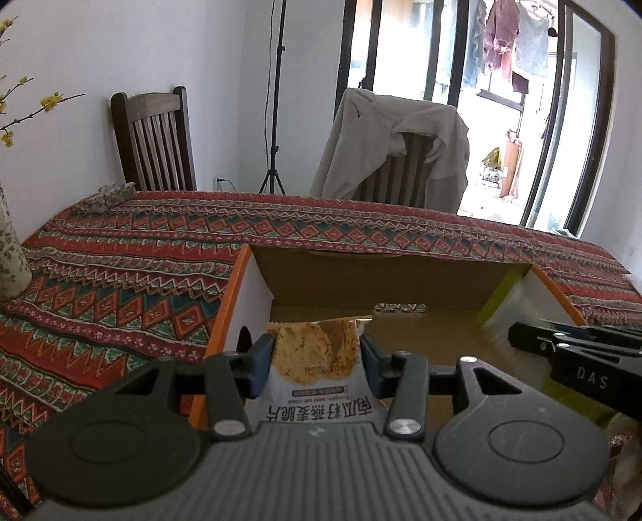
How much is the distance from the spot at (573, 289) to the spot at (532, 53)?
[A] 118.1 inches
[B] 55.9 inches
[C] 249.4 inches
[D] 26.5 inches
[A] 118.1 inches
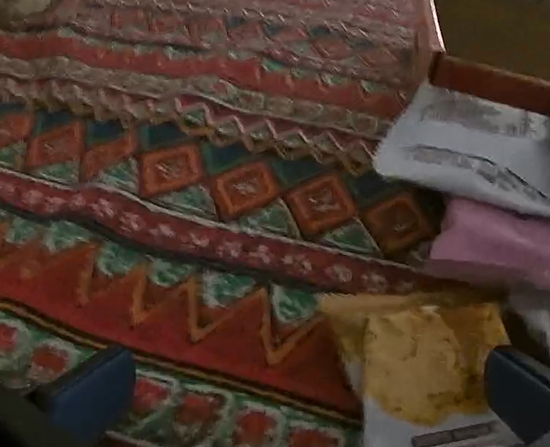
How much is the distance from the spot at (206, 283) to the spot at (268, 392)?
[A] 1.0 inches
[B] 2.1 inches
[B] 2.1 inches
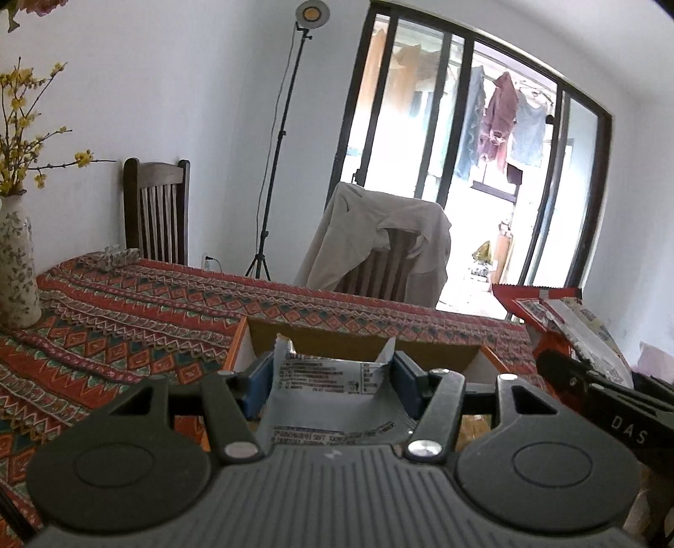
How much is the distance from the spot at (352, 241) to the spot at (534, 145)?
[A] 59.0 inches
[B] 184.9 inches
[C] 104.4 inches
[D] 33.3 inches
[C] 104.4 inches
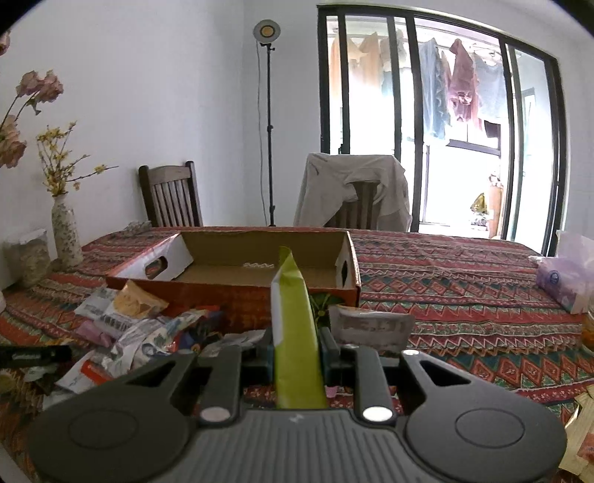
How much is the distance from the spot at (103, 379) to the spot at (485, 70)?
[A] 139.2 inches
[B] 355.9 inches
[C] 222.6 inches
[A] 139.2 inches
